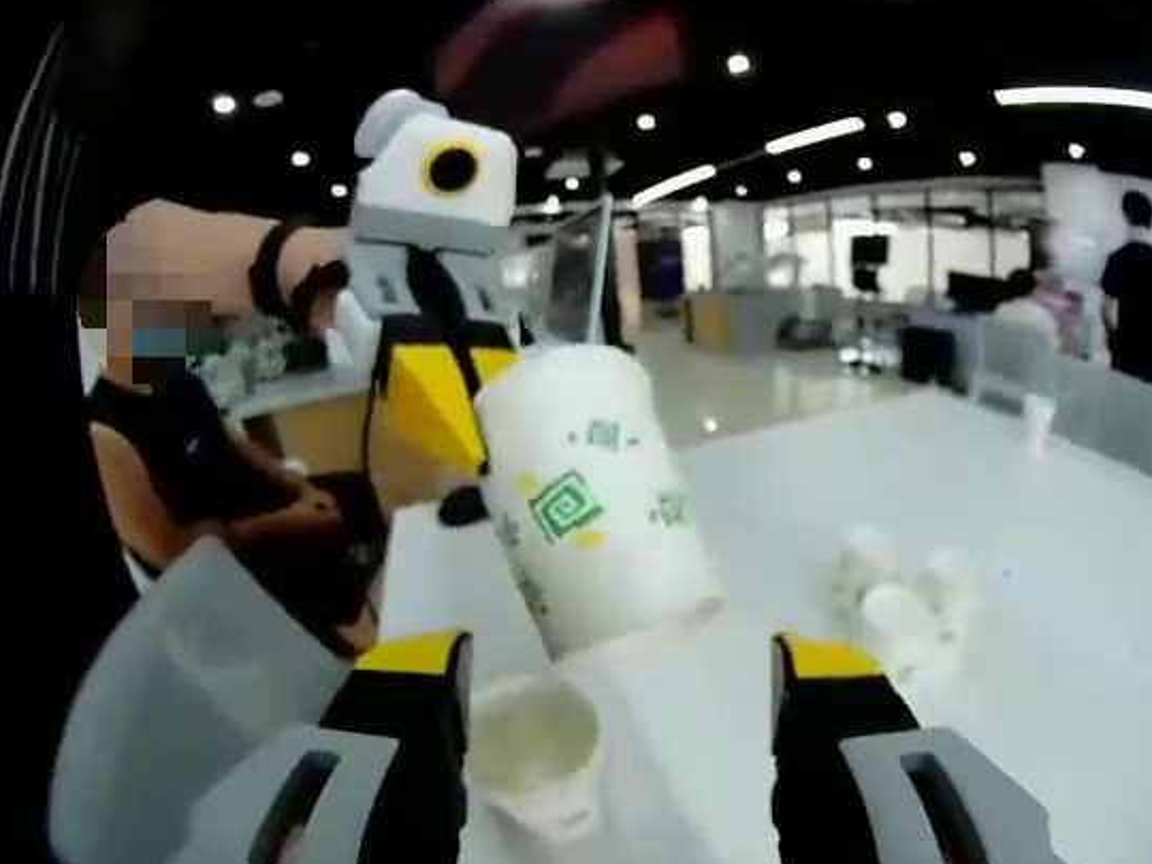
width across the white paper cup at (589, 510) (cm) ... 5.4
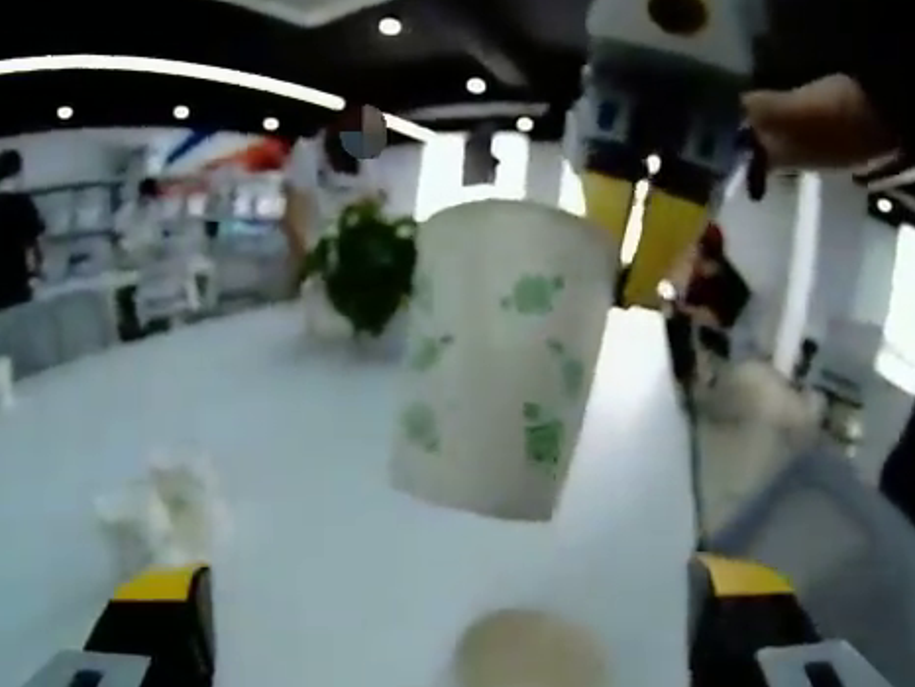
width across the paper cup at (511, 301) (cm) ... 5.0
